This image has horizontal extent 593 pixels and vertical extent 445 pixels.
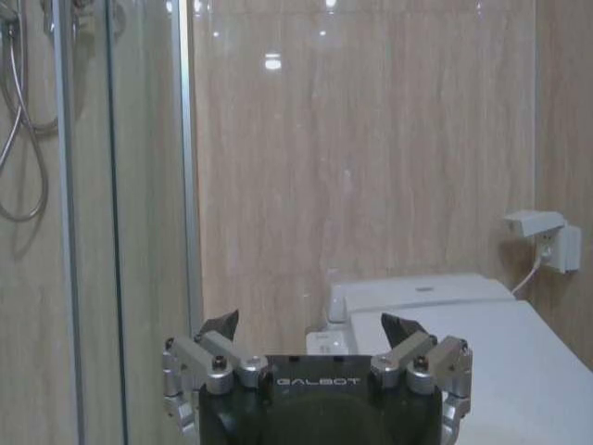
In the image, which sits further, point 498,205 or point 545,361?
point 498,205

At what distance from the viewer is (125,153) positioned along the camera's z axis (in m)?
0.547

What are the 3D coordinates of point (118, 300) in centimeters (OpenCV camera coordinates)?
(-28.7, 8.8, 48.7)

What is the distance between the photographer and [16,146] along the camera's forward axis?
0.878 metres

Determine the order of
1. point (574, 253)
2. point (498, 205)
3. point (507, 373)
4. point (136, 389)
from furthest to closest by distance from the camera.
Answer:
1. point (498, 205)
2. point (574, 253)
3. point (136, 389)
4. point (507, 373)

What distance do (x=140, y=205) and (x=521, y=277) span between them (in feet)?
3.537

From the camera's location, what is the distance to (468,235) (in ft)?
3.074

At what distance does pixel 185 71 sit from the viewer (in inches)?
34.31

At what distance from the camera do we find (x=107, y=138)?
502 mm

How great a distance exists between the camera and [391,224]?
0.933m

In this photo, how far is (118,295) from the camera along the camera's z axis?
1.597 ft

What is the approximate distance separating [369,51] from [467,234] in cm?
52.8

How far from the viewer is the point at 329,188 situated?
3.028 feet

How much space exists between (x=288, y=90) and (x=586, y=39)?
81.9 centimetres

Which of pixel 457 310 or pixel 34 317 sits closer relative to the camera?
pixel 457 310

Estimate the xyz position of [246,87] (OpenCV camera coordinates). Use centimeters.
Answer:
(-15.3, -31.9, 91.4)

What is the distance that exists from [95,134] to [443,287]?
28.91 inches

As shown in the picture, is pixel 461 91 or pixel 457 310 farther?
pixel 461 91

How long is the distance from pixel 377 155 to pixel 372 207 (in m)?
0.123

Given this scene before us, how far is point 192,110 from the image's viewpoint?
2.892ft

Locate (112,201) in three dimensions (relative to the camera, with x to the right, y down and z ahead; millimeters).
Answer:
(-301, -32, 494)

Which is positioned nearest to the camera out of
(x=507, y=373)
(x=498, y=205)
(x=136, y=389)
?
(x=507, y=373)

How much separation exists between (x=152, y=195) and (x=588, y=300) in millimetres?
1153
